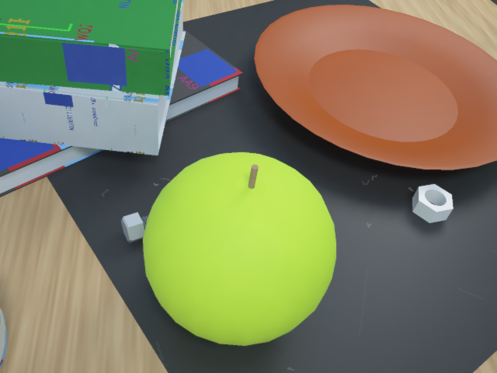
how wide the nut at (x=436, y=199) is? Round it. Answer: 2 centimeters
How far is the plate at (x=384, y=85) from where the picture was taken? Round it. Answer: 37 centimeters
For the log: distance between the nut at (x=436, y=199) and the plate at (x=384, y=85)? Round it. Answer: 11 centimeters
